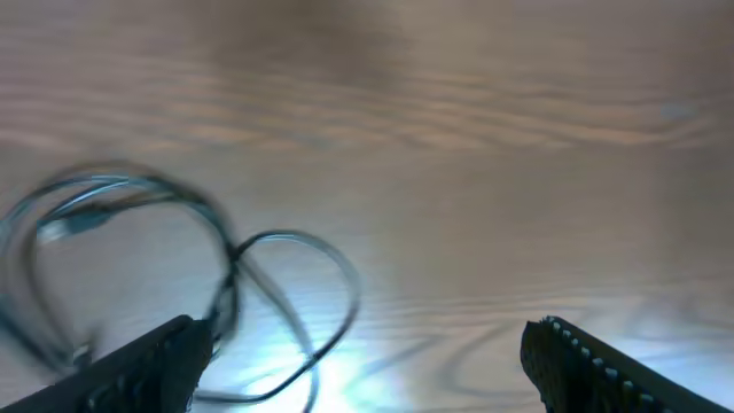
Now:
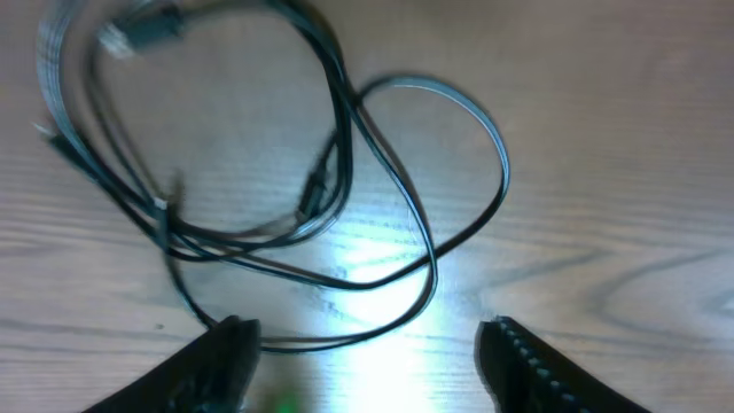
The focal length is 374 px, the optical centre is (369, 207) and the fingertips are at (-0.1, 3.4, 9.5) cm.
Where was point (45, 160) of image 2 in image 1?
out of view
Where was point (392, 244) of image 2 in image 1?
[281, 357]
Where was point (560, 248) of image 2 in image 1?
[407, 339]
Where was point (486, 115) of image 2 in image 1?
[336, 252]
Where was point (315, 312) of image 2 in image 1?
out of view
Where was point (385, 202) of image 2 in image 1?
[269, 324]
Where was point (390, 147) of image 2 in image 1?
[270, 281]
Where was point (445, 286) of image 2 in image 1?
[328, 385]
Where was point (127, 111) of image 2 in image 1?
[56, 280]
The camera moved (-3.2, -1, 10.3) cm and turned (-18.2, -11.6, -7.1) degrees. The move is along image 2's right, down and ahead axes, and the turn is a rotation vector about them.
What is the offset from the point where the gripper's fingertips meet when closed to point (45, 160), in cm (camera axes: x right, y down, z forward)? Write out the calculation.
Match in image 1: out of view, so can't triangulate
Estimated depth ≈ 22.3 cm
Right of the camera ≈ -19.6 cm
Down from the camera ≈ -2.8 cm
From the fingertips = (right, down, depth) - fingertips = (-19.6, -2.8, 22.3) - (-0.1, 3.4, 9.5) = (-19.5, -6.2, 12.8) cm
Is that point where the fingertips would close? no
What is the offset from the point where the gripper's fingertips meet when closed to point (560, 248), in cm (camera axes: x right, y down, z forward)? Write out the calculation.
Match in image 1: (407, 339)
Lens distortion: small
Without the rotation = (407, 339) rotated by (18.2, 11.6, 7.1) degrees = (473, 226)
Disparity in x = 473 - 560 = -87 px
Pixels from centre = 473 - 369 = 104 px
Depth = (focal length * move right - pixels from centre * move ahead) / disparity = (374 * (-3.2) - 104 * 10.3) / (-87) = (-1196.8 - 1071.2) / (-87) = -2268 / (-87) = 26.1 cm
Right of the camera = (x - centre x) * depth / focal length = (560 - 369) * 26.1 / 374 = 13.3 cm
Down from the camera = (y - centre y) * depth / focal length = (248 - 207) * 26.1 / 374 = 2.9 cm
From the fingertips = (right, down, depth) - fingertips = (13.3, 2.9, 26.1) - (-0.1, 3.4, 9.5) = (13.4, -0.5, 16.6) cm
Is that point where the fingertips would close? no
